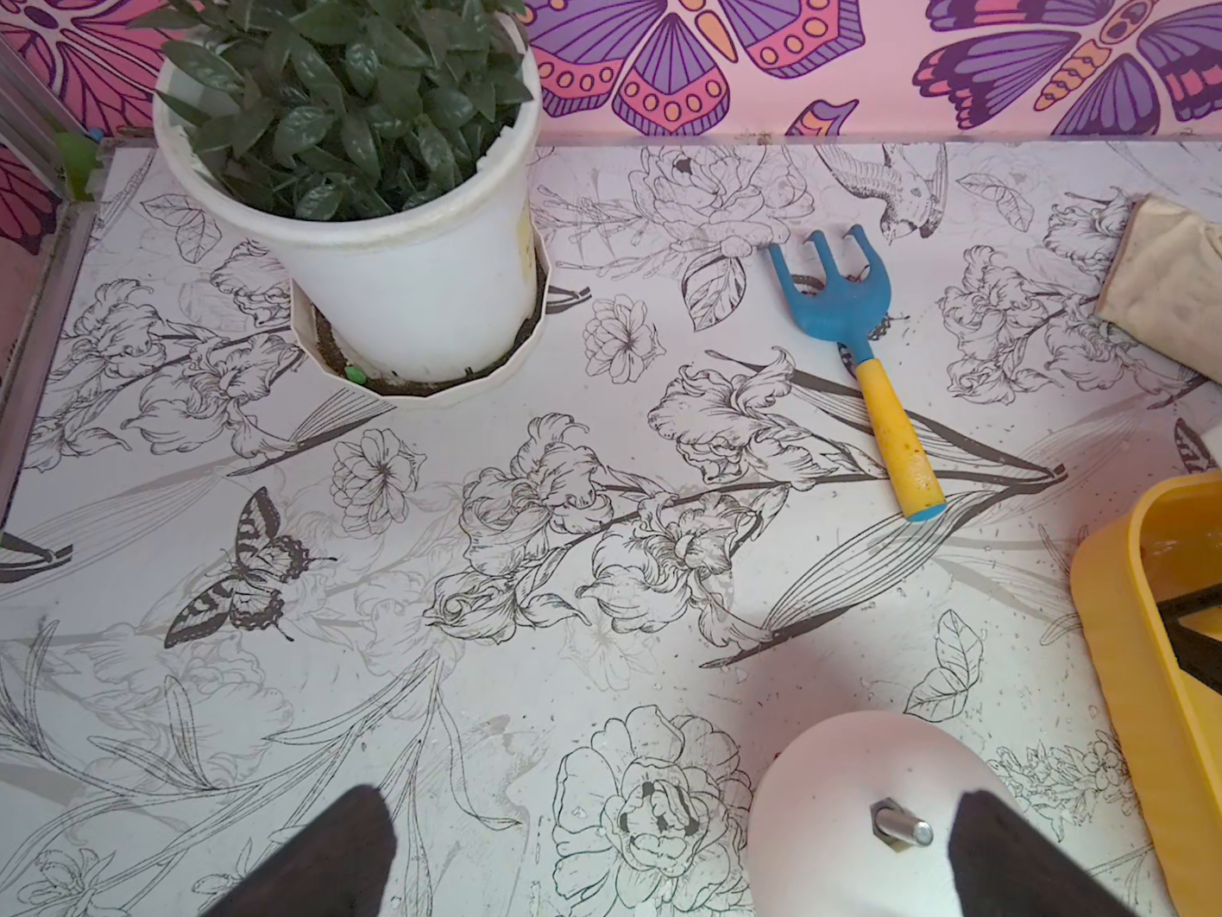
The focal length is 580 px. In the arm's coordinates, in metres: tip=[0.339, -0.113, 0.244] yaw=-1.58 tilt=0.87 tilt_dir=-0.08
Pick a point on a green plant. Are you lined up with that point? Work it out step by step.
Green plant: at (371, 81)
Going straight down, the gripper lands at: (639, 776)
Offset right in the picture ≈ -0.118 m
Offset up in the picture ≈ 0.247 m
Picture right, in the arm's axes = (cos(yaw), sin(yaw)) = (cos(-1.58), sin(-1.58)) = (-0.009, -1.000)
Picture up, in the arm's axes = (-sin(yaw), cos(yaw)) = (1.000, -0.009)
Move = offset right × picture right + offset up × picture up = -0.118 × (-0.009, -1.000) + 0.247 × (1.000, -0.009) = (0.248, 0.116) m
New position = tip + move = (0.339, -0.113) + (0.248, 0.116) = (0.587, 0.003) m
Length of the move = √(0.248² + 0.116²) = 0.274 m
Lined up (within 0.02 m)? 0.274 ≥ 0.02, so no
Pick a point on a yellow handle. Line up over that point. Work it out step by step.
Yellow handle: at (918, 488)
Going straight down, the gripper lands at: (639, 776)
Offset right in the picture ≈ 0.165 m
Offset up in the picture ≈ 0.149 m
Picture right, in the arm's axes = (cos(yaw), sin(yaw)) = (cos(-1.58), sin(-1.58)) = (-0.009, -1.000)
Picture up, in the arm's axes = (-sin(yaw), cos(yaw)) = (1.000, -0.009)
Move = offset right × picture right + offset up × picture up = 0.165 × (-0.009, -1.000) + 0.149 × (1.000, -0.009) = (0.148, -0.166) m
New position = tip + move = (0.339, -0.113) + (0.148, -0.166) = (0.487, -0.279) m
Length of the move = √(0.148² + (-0.166)²) = 0.222 m
Lined up before the move (within 0.02 m)? 0.222 ≥ 0.02, so no
